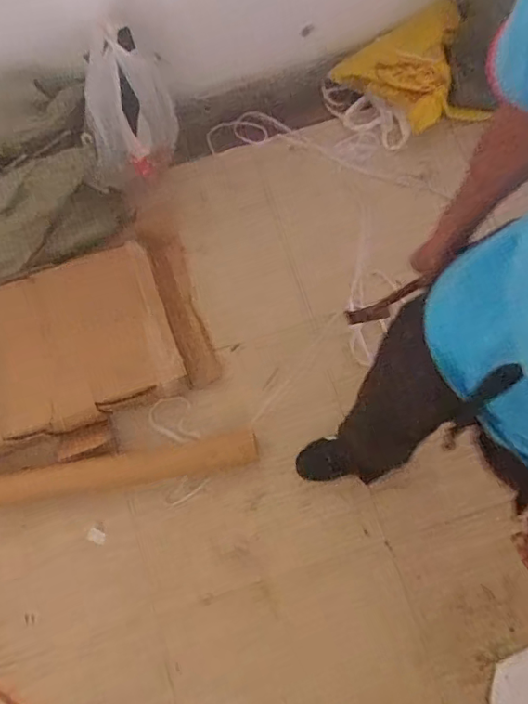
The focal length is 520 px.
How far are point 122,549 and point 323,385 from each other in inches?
25.04

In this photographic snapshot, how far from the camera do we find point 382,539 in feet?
4.122

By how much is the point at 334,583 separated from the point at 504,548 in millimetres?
401

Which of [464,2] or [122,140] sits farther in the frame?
[464,2]

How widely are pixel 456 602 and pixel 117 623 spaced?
0.791 meters

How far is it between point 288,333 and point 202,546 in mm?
575

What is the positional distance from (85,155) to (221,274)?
44.4 cm

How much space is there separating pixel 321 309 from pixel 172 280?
0.408 metres

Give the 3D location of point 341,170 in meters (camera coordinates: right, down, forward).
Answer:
(0.223, -0.517, 1.485)

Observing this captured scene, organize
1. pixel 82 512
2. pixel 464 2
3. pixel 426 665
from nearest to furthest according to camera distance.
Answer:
pixel 426 665 < pixel 82 512 < pixel 464 2

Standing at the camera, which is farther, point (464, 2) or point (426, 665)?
point (464, 2)

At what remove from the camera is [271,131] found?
4.922 ft

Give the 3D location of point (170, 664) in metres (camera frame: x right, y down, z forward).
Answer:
(-0.214, 0.714, 1.201)

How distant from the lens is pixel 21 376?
129.3 centimetres

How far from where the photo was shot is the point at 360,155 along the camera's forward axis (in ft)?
4.857

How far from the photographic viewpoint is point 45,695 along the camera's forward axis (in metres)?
1.216

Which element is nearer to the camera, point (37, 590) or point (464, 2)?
point (37, 590)

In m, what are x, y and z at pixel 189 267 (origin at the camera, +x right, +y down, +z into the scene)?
(-0.201, -0.228, 1.416)

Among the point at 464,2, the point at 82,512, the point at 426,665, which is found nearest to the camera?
the point at 426,665

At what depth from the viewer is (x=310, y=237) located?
4.824 feet

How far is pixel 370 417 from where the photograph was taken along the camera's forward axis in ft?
3.539

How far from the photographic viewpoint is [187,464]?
50.80 inches

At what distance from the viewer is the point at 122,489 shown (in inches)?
50.33
